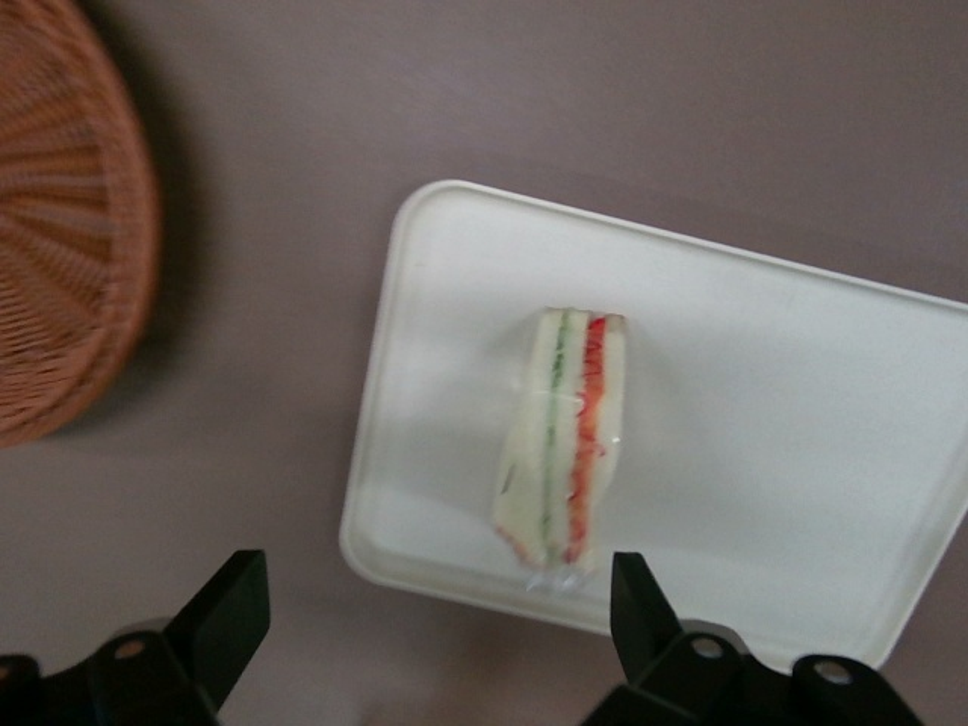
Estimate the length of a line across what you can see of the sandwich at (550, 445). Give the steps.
Real span ≈ 5.9 cm
Edge pixels: (507, 437), (617, 459)
Span in pixels = √((617 − 507)² + (459 − 437)²) = 112 px
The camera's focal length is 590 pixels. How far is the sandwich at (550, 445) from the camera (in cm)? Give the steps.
Depth = focal length × real span / span in pixels = 590 × 5.9 / 112 = 31.1 cm
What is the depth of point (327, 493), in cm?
39.2
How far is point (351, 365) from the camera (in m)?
0.365
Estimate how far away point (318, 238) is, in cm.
34.3
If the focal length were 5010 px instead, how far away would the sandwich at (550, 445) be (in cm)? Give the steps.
Depth = focal length × real span / span in pixels = 5010 × 5.9 / 112 = 263.9 cm
